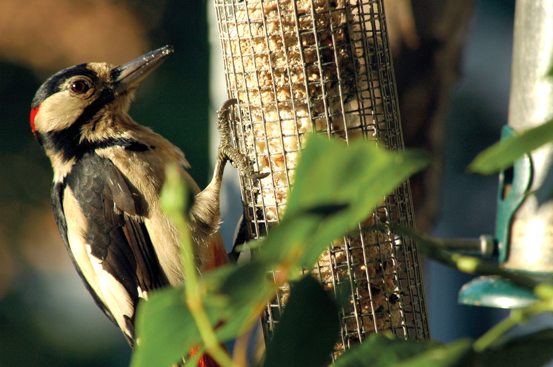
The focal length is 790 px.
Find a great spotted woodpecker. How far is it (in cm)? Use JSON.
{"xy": [121, 185], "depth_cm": 28.3}
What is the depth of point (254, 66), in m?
0.247
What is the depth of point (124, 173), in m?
0.286
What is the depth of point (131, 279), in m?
0.287
